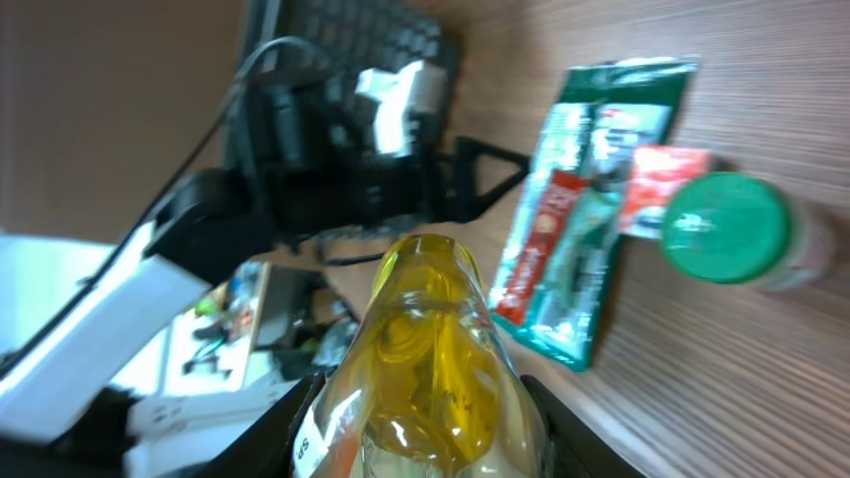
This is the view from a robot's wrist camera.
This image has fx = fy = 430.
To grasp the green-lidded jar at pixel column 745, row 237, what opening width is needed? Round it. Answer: 6 cm
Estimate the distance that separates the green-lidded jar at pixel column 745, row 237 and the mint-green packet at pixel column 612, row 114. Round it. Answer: 20 cm
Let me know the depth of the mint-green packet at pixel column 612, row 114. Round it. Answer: 40 cm
